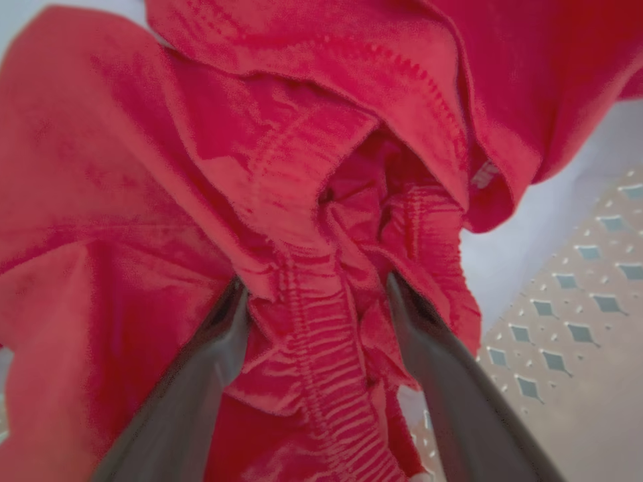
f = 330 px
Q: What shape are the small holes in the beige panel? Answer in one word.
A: Diamond
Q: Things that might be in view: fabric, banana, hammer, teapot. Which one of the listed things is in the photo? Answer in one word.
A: Fabric
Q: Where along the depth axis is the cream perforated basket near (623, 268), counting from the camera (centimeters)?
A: 10.1
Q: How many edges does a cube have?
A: A cube has twelve edges.
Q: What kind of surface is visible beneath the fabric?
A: A plain, pale whitish surface is visible beneath the fabric.
